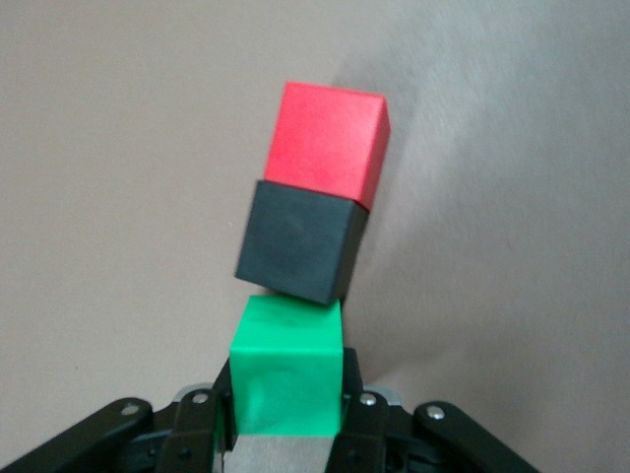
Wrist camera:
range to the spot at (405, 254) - 16.1 cm
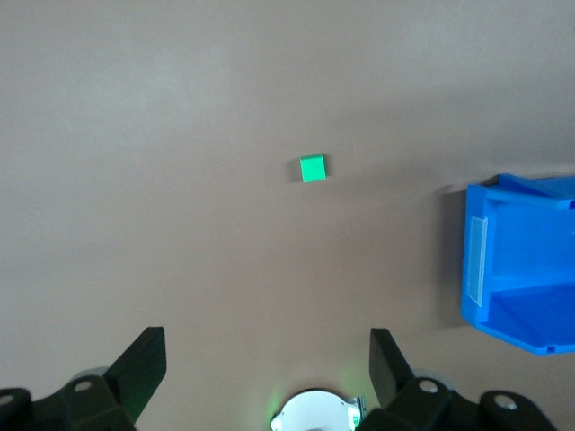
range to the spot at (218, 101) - 53.1 cm
